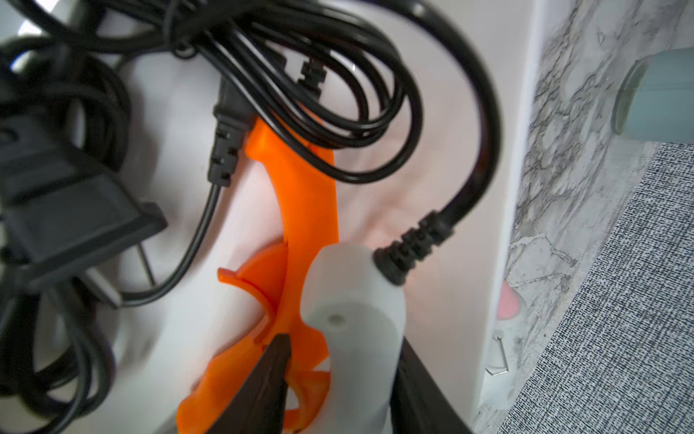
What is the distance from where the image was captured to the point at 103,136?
0.067 meters

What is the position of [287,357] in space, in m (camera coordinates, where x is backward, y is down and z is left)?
(-0.088, 0.050, 0.019)

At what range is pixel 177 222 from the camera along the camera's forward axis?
8.6 centimetres

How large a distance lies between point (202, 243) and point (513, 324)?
0.759ft

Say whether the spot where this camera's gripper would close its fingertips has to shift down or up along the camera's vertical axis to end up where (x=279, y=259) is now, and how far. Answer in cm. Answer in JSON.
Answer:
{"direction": "up", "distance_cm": 3.2}

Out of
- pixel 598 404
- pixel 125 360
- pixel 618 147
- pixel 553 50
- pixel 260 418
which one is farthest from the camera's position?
pixel 598 404

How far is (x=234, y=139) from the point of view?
0.076m

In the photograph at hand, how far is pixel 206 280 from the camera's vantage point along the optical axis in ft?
0.323

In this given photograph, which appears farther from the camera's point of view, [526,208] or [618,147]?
[618,147]

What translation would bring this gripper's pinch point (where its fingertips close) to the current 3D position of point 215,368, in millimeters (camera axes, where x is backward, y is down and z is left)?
(-4, 10, 51)

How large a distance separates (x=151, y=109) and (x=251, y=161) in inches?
1.28

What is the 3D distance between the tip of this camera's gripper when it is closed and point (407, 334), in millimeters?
78

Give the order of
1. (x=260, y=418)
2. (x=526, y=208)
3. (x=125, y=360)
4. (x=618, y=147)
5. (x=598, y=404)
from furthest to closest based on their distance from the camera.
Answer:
(x=598, y=404), (x=618, y=147), (x=526, y=208), (x=125, y=360), (x=260, y=418)

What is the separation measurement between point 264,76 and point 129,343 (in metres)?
0.102

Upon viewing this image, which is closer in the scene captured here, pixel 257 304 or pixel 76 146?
pixel 76 146

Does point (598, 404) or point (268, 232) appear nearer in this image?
point (268, 232)

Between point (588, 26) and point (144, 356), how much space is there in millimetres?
344

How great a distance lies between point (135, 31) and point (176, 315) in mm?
90

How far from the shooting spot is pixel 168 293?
0.093 meters

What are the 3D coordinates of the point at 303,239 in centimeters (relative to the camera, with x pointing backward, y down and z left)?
(-9.5, 1.0, 1.4)

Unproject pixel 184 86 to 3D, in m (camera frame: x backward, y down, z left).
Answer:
(-0.075, -0.036, 0.048)

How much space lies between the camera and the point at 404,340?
8.5cm

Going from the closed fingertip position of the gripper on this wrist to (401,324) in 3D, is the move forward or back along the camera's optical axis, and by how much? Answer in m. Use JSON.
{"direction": "back", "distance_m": 0.025}

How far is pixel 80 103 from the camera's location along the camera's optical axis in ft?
0.210

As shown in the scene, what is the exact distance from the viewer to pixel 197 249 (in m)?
0.088

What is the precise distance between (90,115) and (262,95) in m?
0.045

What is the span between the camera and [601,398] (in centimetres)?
36.6
